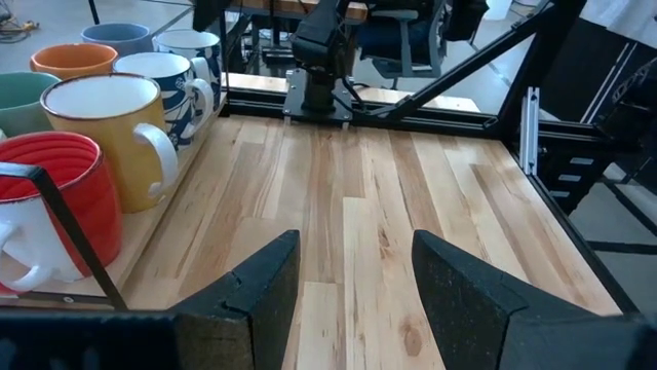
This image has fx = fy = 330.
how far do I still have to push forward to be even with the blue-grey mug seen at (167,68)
31.1 cm in the pointing direction.

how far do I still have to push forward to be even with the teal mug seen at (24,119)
21.2 cm in the pointing direction.

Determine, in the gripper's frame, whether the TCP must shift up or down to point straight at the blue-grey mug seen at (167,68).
You'd move up.

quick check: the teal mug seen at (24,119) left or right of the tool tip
Left.

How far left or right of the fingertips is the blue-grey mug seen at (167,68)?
Looks like 20.1 cm left.

